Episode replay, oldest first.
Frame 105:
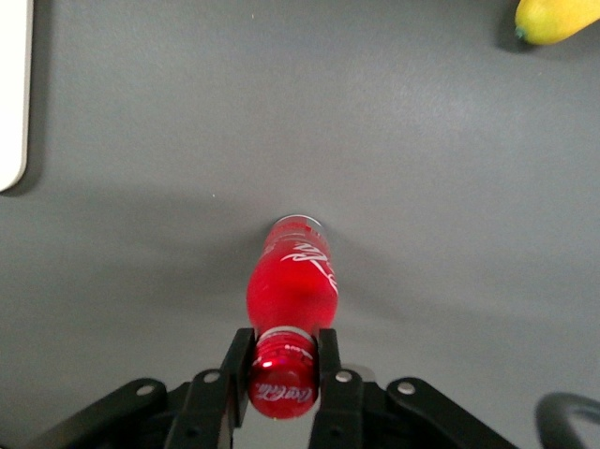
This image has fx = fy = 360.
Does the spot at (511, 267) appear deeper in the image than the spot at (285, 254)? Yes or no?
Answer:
Yes
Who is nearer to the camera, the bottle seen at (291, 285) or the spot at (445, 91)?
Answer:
It's the bottle seen at (291, 285).
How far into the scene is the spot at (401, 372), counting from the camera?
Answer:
It's 345mm away.
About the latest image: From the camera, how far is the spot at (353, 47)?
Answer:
281mm from the camera.
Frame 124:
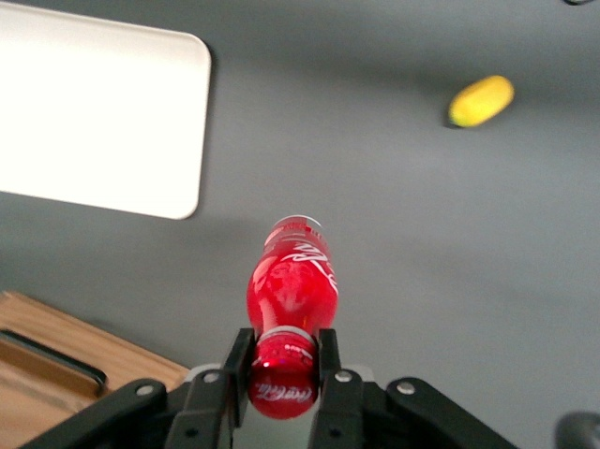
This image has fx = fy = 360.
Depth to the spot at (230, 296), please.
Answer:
About 594mm from the camera.
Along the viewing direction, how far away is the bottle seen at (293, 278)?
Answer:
Roughly 165mm.
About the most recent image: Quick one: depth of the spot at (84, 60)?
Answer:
The depth is 516mm.
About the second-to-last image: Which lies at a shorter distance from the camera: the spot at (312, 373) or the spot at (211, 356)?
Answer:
It looks like the spot at (312, 373) is nearer.
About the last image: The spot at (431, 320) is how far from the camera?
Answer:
The depth is 602mm.
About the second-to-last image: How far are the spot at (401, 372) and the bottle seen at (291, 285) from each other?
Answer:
Just about 235mm.
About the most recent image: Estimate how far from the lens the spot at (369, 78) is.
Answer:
I'd estimate 521mm.
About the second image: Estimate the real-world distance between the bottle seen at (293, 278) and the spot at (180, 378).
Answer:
Approximately 512mm.
